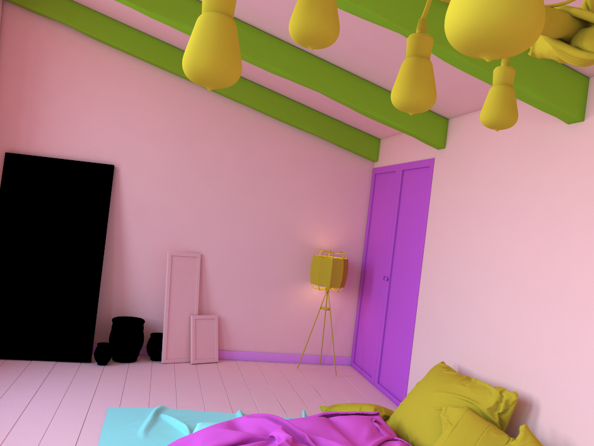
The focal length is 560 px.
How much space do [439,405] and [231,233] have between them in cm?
358

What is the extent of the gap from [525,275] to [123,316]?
4.46m

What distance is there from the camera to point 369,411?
447 centimetres

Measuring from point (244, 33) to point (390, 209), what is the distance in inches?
107

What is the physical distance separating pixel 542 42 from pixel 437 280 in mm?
3638

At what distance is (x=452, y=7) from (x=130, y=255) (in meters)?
6.36

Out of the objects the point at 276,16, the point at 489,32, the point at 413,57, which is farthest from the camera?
the point at 276,16

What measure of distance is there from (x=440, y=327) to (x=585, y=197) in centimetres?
199

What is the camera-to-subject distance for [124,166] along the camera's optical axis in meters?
6.51

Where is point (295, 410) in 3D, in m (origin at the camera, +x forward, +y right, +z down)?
(5.31, -0.02, 1.79)

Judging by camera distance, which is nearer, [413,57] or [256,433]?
[413,57]

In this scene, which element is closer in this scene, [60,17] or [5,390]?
[5,390]

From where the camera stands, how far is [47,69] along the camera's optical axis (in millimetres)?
6284

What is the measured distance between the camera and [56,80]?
20.7 feet

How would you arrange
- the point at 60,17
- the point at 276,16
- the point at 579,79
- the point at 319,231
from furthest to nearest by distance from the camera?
the point at 319,231 → the point at 60,17 → the point at 276,16 → the point at 579,79

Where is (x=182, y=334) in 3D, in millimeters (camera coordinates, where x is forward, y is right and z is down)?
(6522, -1342, 1302)

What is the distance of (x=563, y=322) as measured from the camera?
3596 mm

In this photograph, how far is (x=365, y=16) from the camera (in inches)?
131

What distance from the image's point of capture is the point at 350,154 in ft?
23.4

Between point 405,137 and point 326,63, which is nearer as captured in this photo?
point 326,63

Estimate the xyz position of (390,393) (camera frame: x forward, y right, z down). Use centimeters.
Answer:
(598, 101, 184)

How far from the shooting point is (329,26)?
1082mm

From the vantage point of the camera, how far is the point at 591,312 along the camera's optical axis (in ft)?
11.1
